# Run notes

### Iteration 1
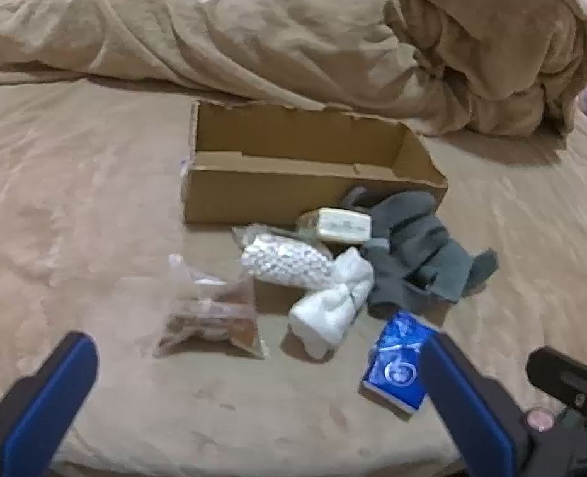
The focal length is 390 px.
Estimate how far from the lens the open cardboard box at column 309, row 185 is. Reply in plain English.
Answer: It's 13.0 inches away.
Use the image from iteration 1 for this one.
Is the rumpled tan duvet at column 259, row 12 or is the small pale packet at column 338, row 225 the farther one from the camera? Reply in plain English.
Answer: The rumpled tan duvet sits farther back.

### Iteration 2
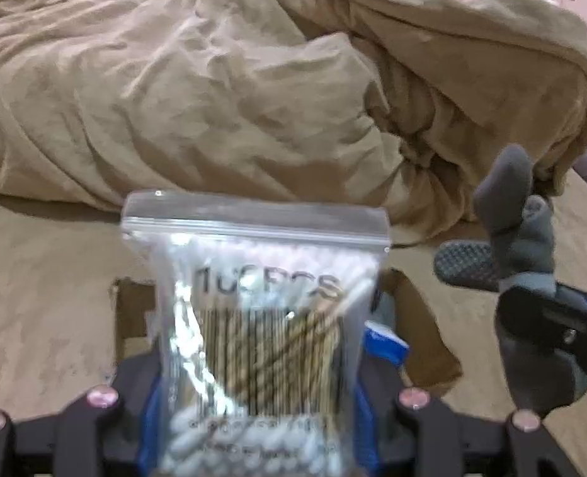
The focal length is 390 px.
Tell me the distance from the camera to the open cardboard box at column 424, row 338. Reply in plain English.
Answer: Roughly 12.3 inches.
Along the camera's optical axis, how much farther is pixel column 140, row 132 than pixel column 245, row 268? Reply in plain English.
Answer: 10.5 inches, approximately.
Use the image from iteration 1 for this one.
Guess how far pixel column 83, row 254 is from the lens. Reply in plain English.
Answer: About 12.0 inches.
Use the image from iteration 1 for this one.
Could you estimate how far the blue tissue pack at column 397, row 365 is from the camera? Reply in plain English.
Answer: The depth is 11.3 inches.

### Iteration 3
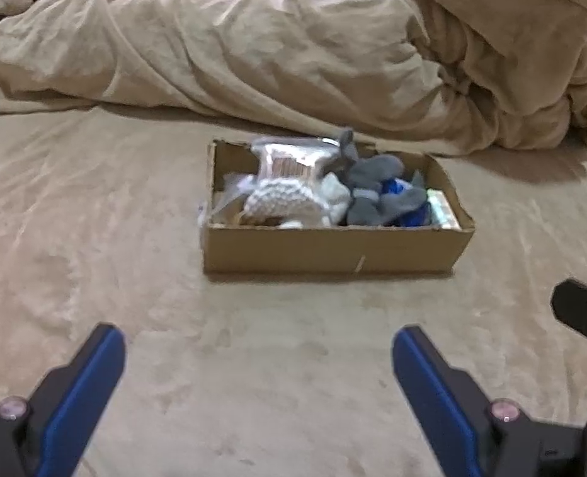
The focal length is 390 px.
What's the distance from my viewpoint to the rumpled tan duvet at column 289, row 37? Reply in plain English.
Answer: It's roughly 18.4 inches from the lens.
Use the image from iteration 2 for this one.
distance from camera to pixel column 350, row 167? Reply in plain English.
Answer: It's 16.2 inches away.
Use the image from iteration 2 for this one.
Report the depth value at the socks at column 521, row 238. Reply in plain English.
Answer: Roughly 5.6 inches from the viewpoint.
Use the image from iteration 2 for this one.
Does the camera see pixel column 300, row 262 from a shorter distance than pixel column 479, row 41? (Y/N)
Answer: Y.
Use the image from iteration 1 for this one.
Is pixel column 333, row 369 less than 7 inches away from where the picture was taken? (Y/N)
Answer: N.
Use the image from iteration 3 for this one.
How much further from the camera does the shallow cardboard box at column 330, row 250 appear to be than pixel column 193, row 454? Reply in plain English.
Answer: Close to 3.4 inches.
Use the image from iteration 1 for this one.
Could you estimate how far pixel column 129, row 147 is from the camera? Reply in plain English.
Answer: 16.5 inches from the camera.
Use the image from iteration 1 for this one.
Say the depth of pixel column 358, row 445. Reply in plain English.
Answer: It's 10.5 inches away.
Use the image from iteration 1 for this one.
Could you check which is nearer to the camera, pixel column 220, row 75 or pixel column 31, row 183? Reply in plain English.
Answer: Closer: pixel column 31, row 183
